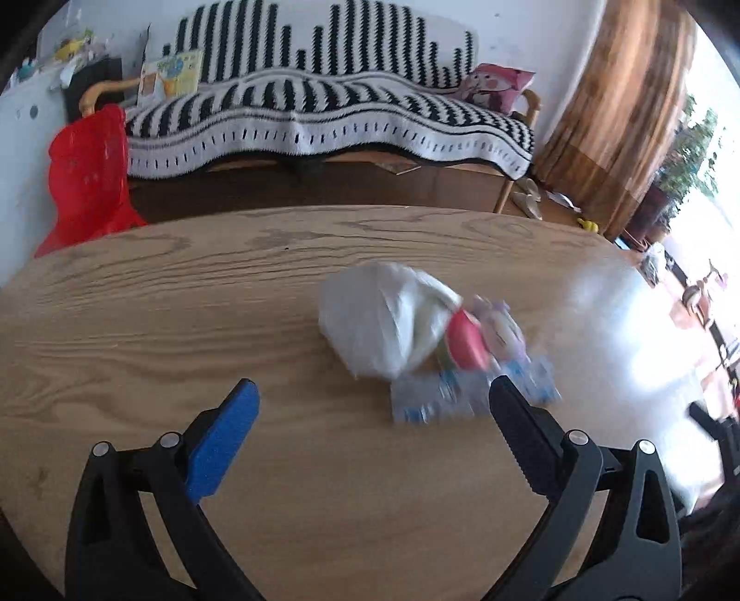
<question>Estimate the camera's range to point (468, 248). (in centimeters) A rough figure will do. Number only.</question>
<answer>29</answer>
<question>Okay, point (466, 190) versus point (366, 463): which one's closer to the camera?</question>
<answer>point (366, 463)</answer>
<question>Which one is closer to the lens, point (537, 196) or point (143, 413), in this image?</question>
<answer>point (143, 413)</answer>
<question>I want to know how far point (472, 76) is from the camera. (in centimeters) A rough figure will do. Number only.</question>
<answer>89</answer>
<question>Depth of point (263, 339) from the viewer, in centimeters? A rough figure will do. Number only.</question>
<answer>19</answer>
